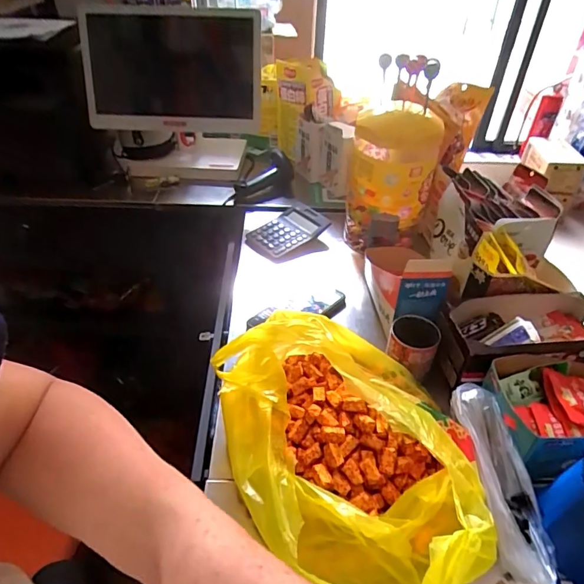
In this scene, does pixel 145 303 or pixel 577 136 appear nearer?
pixel 145 303

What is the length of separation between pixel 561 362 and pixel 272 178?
609 mm

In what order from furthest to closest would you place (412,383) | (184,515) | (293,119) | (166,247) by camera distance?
(166,247)
(293,119)
(412,383)
(184,515)

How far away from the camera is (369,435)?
0.455 m

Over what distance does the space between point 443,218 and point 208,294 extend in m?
0.706

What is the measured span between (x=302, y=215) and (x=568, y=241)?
174.8 cm

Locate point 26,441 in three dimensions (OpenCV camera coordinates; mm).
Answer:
(-173, 97, 295)

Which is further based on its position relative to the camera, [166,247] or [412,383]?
[166,247]

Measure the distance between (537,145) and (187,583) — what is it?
2.365m

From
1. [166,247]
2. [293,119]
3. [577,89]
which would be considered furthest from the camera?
[577,89]

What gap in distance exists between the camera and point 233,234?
3.210 ft

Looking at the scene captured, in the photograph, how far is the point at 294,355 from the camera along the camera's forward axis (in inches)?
22.35

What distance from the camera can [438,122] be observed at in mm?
668

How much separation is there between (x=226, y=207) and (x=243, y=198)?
0.124 ft

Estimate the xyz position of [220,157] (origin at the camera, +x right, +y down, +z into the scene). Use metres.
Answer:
(-0.161, -0.304, 1.013)

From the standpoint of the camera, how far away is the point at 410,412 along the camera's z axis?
0.425 metres

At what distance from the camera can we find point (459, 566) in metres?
0.310

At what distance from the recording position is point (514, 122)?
219.2 centimetres

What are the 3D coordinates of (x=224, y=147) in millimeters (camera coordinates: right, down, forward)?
(-155, -335, 1038)

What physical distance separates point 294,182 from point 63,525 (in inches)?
32.97

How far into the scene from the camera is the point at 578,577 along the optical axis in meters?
0.430

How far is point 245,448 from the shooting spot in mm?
445

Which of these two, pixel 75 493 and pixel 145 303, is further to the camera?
pixel 145 303
